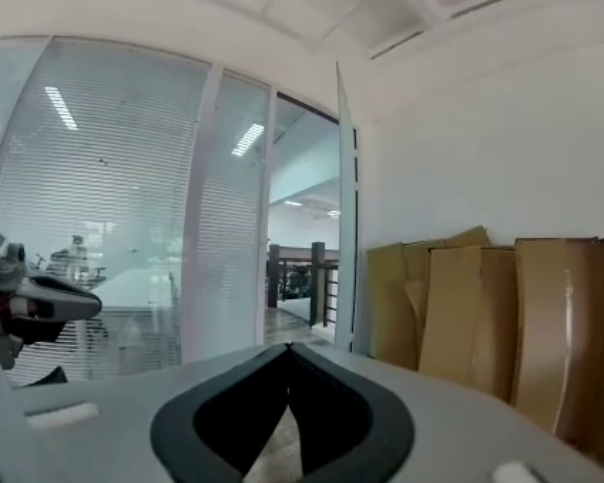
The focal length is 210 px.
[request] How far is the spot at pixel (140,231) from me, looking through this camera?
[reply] 0.91 m
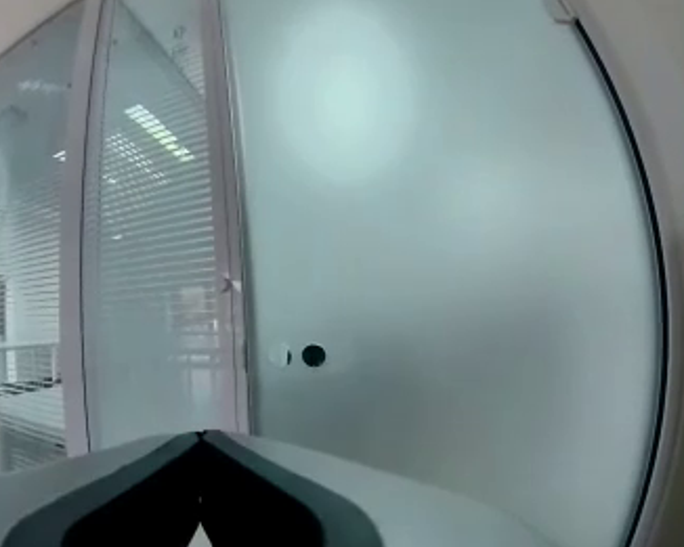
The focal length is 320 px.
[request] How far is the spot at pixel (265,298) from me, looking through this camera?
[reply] 0.59 m
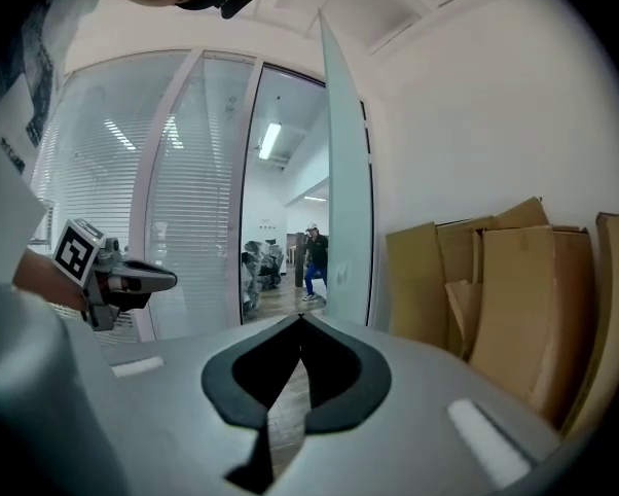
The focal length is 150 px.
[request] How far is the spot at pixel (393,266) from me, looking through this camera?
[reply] 0.86 m
